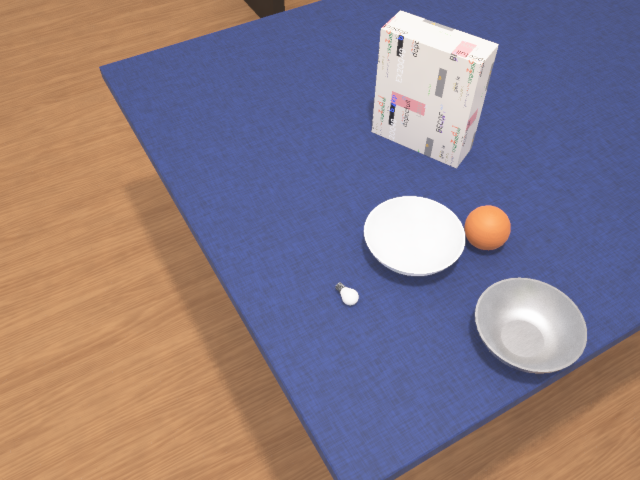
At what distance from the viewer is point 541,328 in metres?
0.85

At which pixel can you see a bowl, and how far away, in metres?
(414, 235), 0.952 metres

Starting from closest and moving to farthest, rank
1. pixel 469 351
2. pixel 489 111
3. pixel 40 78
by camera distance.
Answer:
1. pixel 469 351
2. pixel 489 111
3. pixel 40 78

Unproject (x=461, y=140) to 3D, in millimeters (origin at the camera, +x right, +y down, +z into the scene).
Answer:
(229, -161, 1004)

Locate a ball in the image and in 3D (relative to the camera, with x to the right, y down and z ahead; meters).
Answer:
[487,227], at (0.241, -0.018, 0.892)

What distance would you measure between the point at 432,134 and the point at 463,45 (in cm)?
16.1

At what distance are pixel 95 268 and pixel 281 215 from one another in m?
0.90

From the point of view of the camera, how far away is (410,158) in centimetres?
106.7

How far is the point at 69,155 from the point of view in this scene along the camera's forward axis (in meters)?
1.97

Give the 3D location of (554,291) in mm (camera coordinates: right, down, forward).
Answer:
(319, 70, 842)

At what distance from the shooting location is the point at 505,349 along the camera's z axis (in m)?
0.83

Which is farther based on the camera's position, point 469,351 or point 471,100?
point 471,100

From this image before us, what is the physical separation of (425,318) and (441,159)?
32.0cm

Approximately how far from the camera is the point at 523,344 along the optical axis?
0.83 metres

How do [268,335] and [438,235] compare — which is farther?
[438,235]

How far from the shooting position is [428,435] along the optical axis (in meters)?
0.76

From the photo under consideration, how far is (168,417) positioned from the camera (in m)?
1.42

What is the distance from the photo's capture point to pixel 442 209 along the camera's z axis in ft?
3.08

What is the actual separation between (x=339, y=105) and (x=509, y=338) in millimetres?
546
